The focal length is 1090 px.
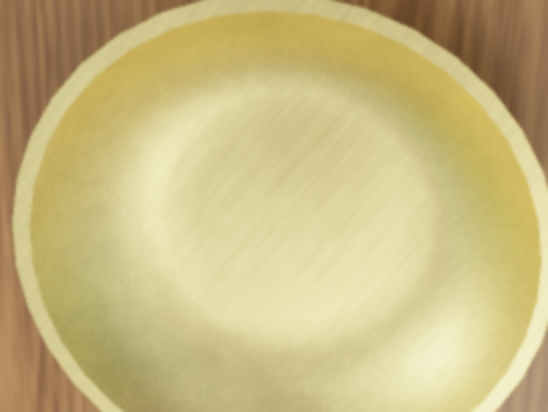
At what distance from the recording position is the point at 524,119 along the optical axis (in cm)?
20.5

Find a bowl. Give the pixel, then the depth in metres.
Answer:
(286,238), 0.219 metres

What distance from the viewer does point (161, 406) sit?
0.737 feet

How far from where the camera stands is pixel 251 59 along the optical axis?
20.1 centimetres

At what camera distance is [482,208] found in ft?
0.67

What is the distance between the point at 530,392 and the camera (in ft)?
0.75
